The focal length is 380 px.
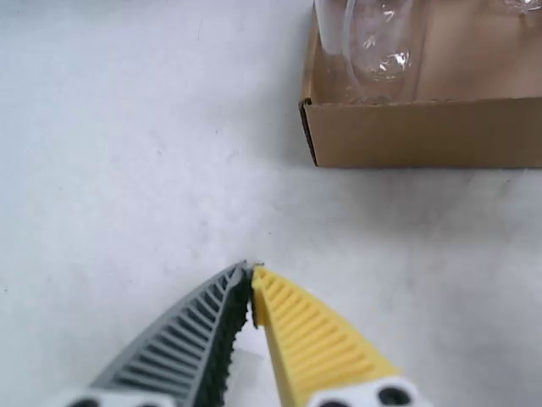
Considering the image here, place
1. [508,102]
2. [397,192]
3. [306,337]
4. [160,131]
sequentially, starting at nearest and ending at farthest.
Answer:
[306,337] → [508,102] → [397,192] → [160,131]

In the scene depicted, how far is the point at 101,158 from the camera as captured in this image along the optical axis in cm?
24.7

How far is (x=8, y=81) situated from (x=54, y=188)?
137 mm

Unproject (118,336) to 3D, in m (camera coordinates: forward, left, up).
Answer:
(0.190, 0.076, -0.064)

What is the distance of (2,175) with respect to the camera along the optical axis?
10.41 inches

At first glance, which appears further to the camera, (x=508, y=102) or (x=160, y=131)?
(x=160, y=131)

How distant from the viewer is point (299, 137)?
216 mm

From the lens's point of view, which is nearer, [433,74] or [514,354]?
[514,354]

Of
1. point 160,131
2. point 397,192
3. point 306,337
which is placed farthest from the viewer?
point 160,131

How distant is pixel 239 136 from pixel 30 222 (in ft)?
0.462

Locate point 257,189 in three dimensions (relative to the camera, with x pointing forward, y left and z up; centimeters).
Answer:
(20.7, 0.8, 0.9)

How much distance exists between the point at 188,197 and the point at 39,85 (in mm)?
182

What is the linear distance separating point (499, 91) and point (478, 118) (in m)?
0.066

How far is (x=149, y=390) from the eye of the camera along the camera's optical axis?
0.257 ft

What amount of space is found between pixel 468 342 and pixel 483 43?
0.162 m

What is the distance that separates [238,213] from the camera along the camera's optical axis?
204mm

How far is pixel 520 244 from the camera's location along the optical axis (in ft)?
0.534

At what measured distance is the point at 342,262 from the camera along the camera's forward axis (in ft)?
0.582

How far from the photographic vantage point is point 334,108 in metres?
0.157

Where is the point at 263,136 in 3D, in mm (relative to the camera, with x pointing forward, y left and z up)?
(223, 5, 41)

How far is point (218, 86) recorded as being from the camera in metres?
0.250

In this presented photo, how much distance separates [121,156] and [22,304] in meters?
0.101

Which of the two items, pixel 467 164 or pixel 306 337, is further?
pixel 467 164
